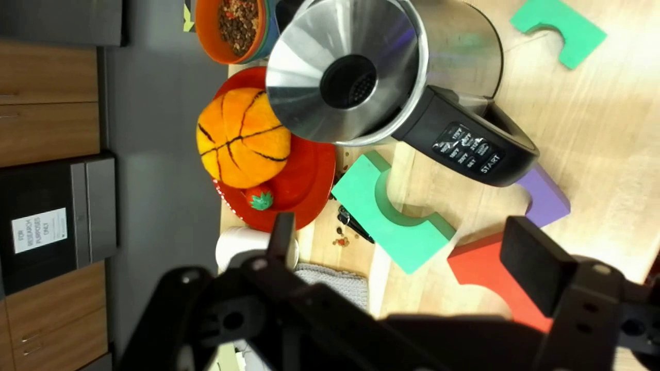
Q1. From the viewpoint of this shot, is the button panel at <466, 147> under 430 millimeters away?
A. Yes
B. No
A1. A

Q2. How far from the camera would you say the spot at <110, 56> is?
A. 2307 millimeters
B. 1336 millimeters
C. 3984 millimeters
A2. A

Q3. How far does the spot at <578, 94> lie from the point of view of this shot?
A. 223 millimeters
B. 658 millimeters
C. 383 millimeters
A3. C

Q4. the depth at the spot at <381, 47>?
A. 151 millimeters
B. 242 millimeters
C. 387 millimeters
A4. B

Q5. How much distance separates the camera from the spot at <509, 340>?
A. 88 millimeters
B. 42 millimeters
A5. A

